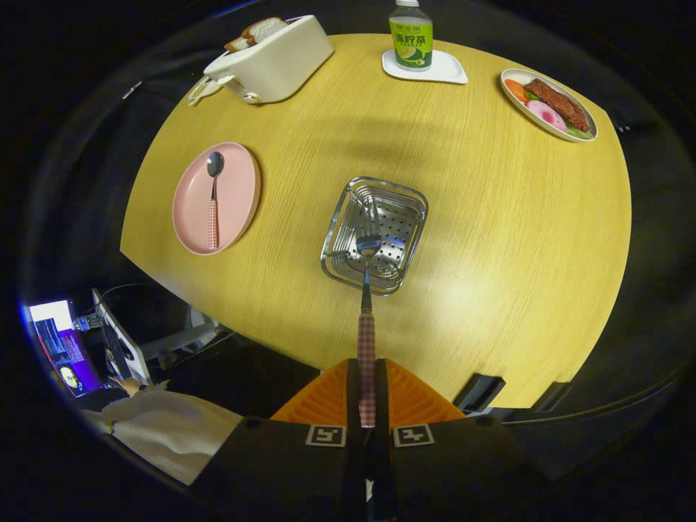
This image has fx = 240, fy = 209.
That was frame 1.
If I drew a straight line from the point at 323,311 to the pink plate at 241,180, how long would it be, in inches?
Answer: 10.6
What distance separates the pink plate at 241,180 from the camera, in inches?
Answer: 13.3
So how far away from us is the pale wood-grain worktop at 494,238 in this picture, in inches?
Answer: 10.3
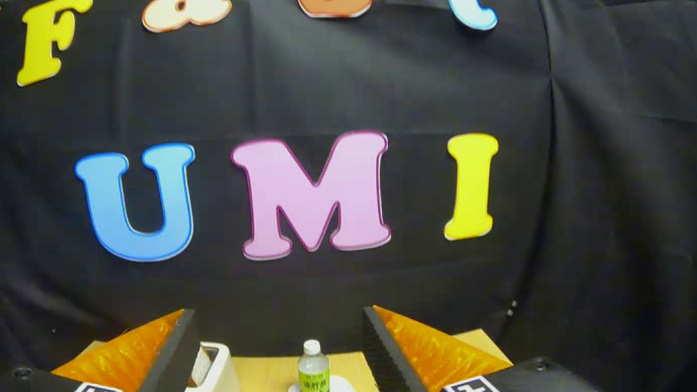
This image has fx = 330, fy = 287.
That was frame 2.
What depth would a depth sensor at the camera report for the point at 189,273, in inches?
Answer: 26.8
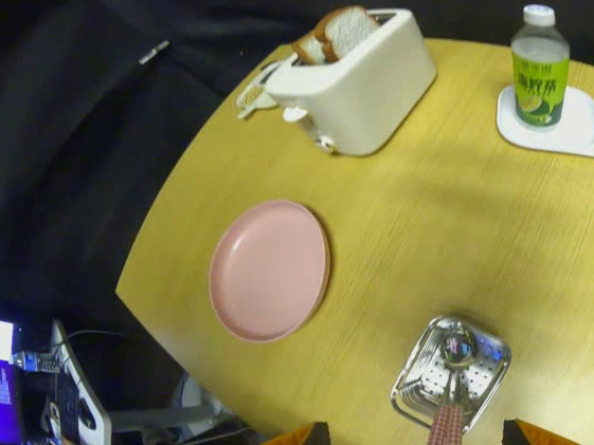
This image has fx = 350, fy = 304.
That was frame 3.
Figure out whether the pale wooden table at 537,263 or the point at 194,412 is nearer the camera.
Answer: pale wooden table at 537,263
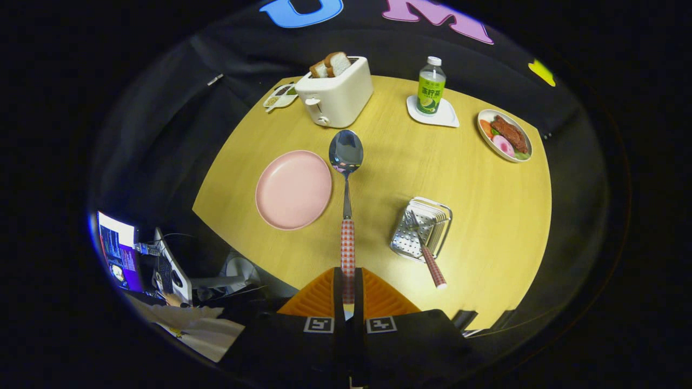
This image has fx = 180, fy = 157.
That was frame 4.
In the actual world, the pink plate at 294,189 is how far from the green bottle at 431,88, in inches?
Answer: 17.0
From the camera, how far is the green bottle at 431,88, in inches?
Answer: 11.4
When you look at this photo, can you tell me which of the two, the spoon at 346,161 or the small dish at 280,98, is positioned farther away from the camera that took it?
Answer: small dish
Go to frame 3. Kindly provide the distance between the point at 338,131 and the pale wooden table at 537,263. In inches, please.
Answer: 11.8
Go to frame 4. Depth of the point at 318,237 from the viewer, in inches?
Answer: 14.9
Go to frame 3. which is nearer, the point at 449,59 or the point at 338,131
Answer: point at 338,131
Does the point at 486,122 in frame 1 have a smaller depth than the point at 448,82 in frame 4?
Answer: Yes
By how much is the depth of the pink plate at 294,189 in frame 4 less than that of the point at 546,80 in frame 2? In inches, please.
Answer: 14.4
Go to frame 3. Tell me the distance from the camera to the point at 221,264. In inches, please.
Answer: 20.9
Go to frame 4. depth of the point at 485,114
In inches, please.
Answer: 13.7
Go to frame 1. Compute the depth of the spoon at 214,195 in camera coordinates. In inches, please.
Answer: 13.9
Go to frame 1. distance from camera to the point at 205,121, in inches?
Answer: 14.8
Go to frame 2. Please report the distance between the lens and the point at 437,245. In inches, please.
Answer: 30.7
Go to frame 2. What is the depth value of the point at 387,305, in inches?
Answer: 30.9
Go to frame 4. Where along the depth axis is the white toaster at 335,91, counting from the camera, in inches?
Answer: 11.9
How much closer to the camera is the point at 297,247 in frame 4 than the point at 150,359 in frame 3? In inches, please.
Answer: 41.3
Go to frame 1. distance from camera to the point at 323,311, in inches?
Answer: 12.7
